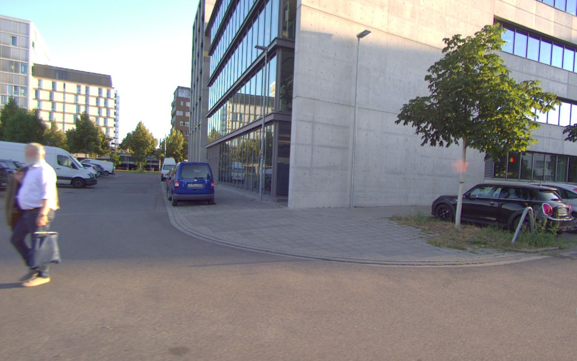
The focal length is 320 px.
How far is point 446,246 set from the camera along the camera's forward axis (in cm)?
703

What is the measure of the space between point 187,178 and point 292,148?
14.6ft

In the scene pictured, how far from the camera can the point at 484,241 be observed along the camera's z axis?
7624 mm

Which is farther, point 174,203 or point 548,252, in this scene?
point 174,203

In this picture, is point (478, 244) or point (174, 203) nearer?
point (478, 244)

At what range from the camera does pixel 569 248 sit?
24.4 feet

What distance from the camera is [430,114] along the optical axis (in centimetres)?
861

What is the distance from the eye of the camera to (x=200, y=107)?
132 ft

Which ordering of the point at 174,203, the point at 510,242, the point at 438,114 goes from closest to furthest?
1. the point at 510,242
2. the point at 438,114
3. the point at 174,203

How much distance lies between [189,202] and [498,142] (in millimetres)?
11204

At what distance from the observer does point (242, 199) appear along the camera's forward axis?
1441 centimetres

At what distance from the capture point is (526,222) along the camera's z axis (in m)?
8.19

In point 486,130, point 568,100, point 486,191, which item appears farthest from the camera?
point 568,100

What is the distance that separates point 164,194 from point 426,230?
14103mm

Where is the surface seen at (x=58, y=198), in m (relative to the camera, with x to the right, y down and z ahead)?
(-3.31, 0.25, 4.53)

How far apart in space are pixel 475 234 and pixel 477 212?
2232mm

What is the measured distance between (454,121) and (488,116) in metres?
0.91

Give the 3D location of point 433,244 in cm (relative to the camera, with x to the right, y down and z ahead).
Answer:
(321, 136, 713)

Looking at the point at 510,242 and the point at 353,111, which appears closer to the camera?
the point at 510,242

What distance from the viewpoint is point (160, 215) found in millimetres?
9922

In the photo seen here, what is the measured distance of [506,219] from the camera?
30.7 feet

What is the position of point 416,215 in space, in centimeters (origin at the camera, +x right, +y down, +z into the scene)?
(417, 108, 1047)

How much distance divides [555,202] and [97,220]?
1259 cm
